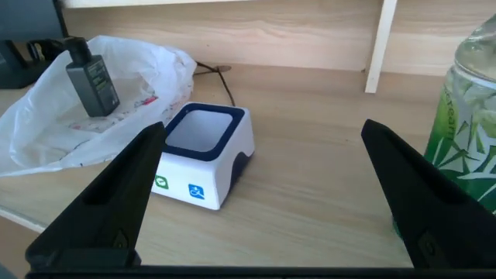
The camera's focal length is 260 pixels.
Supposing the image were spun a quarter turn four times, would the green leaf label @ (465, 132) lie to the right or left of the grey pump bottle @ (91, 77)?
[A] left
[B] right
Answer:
B
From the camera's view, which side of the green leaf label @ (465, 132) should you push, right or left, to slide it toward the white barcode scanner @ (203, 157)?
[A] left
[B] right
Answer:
B
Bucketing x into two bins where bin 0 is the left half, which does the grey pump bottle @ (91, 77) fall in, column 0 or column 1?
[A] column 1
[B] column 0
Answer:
B
